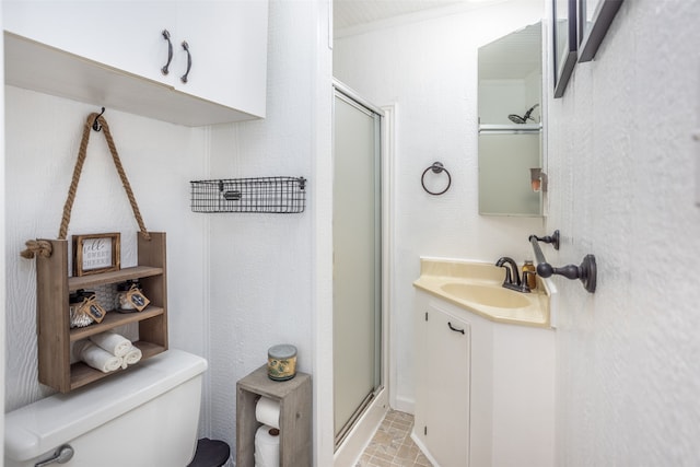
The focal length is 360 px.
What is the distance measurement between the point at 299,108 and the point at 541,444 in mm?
1497

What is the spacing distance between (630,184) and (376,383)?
2.03 metres

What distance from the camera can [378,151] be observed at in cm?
215

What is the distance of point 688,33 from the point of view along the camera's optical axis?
0.25m

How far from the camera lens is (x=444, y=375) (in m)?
1.65

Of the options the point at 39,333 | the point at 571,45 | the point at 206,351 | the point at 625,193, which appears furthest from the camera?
the point at 206,351

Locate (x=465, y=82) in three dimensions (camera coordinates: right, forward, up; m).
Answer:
(0.65, 2.01, 0.84)

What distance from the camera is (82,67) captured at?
82cm

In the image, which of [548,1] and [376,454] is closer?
[548,1]

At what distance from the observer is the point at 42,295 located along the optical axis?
959mm

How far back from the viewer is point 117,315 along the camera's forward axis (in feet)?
3.67

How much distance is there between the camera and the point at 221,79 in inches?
43.1

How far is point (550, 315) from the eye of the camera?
1.25 meters

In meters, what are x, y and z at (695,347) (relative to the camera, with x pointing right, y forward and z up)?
(0.24, 0.25, -0.08)

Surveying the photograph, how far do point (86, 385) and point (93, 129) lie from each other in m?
0.76

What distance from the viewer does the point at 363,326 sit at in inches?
78.7

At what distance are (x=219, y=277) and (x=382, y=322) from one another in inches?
43.9

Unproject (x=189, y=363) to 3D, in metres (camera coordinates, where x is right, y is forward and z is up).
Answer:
(-0.53, 1.19, -0.43)

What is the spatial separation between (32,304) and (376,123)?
69.2 inches

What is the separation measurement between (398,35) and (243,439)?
7.22 ft

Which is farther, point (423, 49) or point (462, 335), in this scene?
point (423, 49)

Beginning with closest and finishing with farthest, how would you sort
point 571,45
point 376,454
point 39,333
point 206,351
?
1. point 571,45
2. point 39,333
3. point 206,351
4. point 376,454
